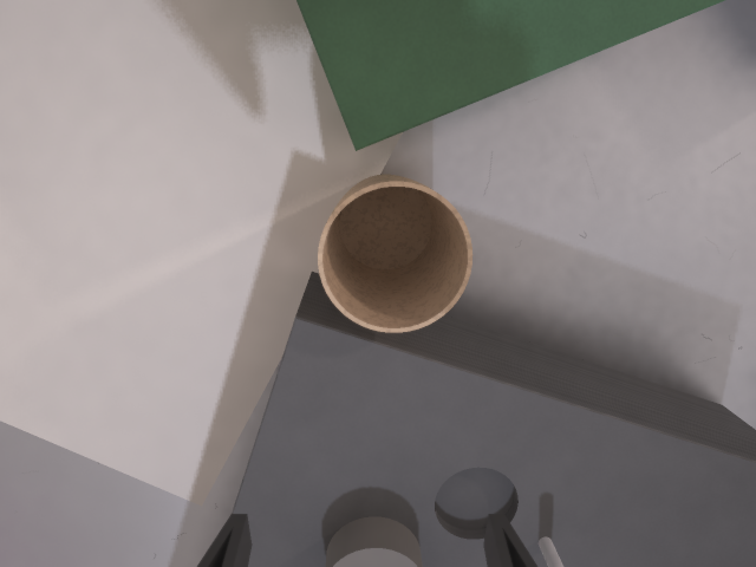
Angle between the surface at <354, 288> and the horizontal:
88°
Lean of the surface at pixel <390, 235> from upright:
90°
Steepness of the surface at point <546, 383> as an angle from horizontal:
90°
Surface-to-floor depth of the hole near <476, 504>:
0.2 inches
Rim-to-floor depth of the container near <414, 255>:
2.3 inches
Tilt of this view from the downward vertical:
16°
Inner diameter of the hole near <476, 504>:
1.1 inches
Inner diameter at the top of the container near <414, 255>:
1.5 inches
